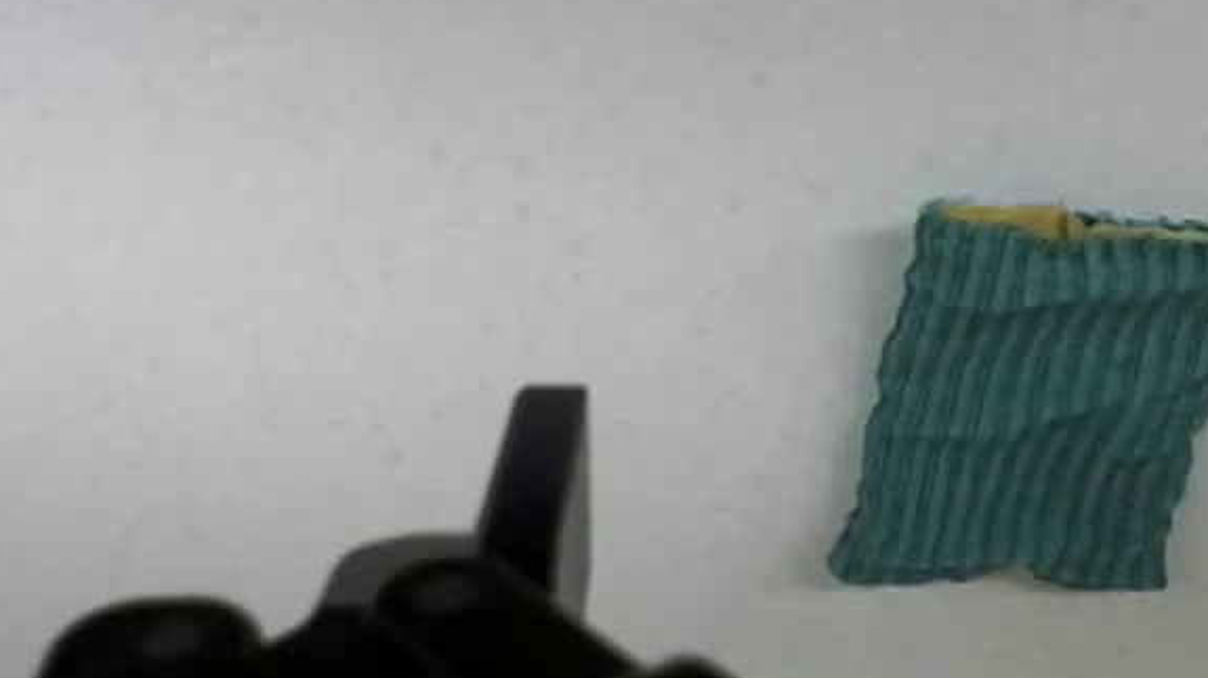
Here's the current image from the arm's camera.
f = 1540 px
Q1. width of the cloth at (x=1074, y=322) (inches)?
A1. About 3.0 in.

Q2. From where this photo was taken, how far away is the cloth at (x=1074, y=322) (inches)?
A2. About 13.5 in.

